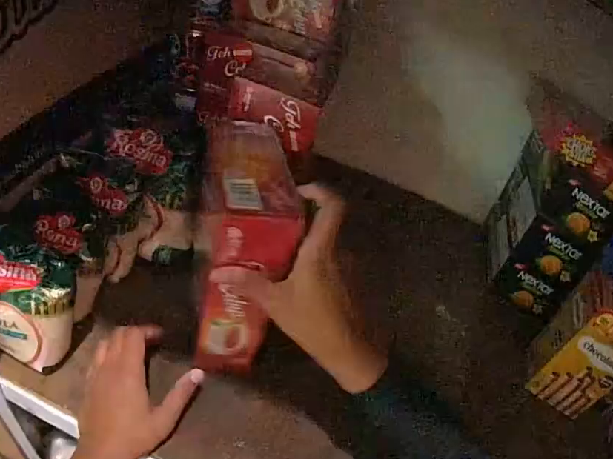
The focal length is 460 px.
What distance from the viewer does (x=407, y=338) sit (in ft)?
1.67

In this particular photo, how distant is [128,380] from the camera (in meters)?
0.35

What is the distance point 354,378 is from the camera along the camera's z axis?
0.33 meters

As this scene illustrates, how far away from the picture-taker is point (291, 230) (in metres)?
0.34

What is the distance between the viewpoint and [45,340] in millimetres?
344

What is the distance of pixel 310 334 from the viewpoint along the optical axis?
0.33m

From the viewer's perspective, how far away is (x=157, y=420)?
1.117 ft

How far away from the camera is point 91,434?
0.32 meters

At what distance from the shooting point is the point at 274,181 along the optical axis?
353 millimetres
